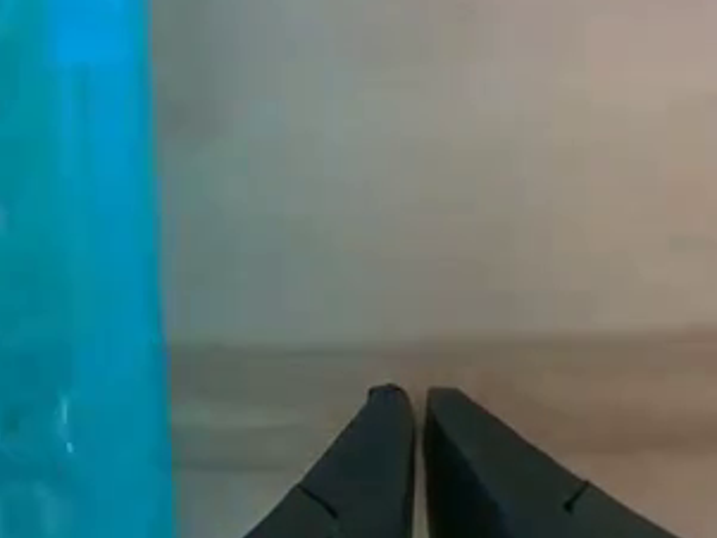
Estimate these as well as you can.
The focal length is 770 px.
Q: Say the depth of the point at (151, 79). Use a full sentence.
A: The range from the camera to the point at (151, 79) is 12.6 centimetres.
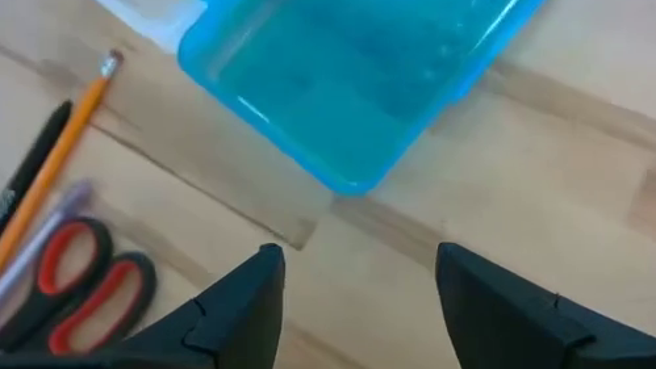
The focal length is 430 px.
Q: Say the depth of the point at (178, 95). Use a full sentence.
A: The range from the camera to the point at (178, 95) is 26.1 centimetres.
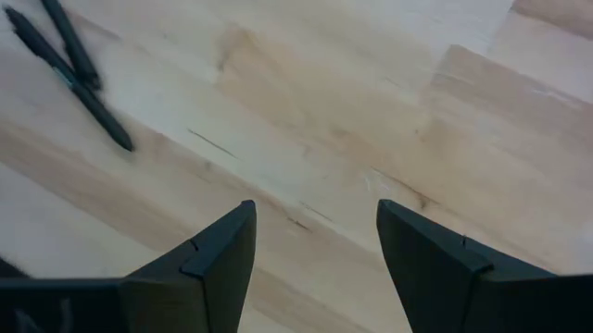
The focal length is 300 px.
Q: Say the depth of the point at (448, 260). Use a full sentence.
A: The range from the camera to the point at (448, 260) is 6.7 centimetres.
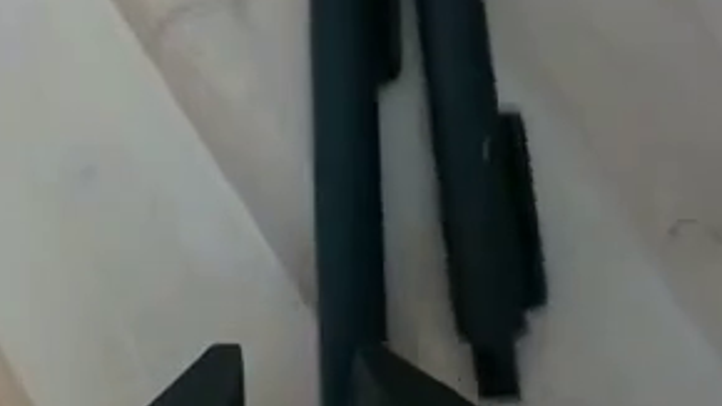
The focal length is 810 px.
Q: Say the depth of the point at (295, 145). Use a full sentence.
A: The range from the camera to the point at (295, 145) is 13.2 centimetres.
